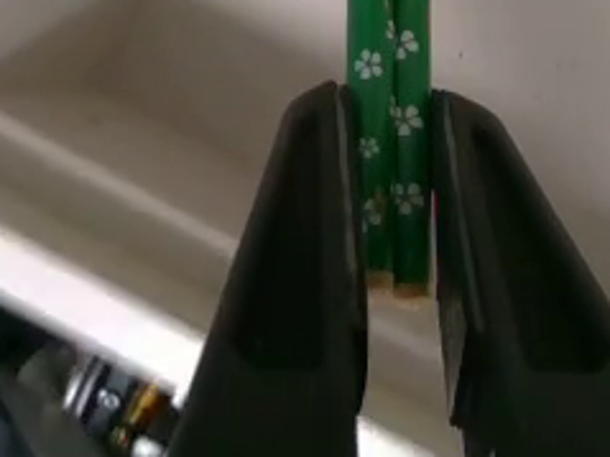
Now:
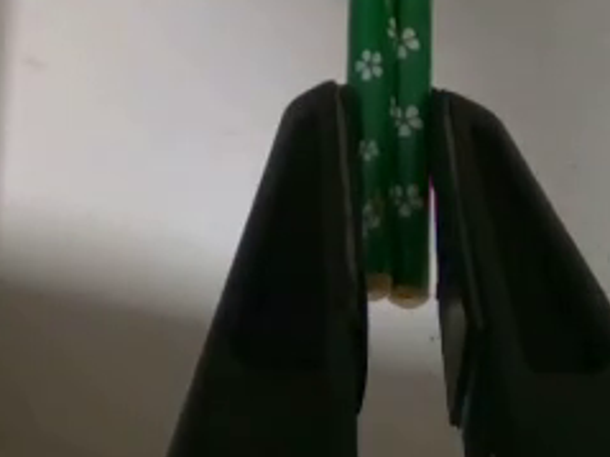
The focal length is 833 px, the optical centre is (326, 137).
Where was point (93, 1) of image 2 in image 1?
out of view
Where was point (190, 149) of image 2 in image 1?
out of view
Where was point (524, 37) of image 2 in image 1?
out of view
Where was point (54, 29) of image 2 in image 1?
out of view
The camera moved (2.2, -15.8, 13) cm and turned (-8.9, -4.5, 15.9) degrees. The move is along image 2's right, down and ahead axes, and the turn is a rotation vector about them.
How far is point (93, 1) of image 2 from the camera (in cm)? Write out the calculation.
Same point in image 1: out of view, so can't triangulate
Depth by eye ≈ 22.3 cm
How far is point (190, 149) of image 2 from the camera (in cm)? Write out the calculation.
Same point in image 1: out of view, so can't triangulate
Depth by eye ≈ 23.4 cm
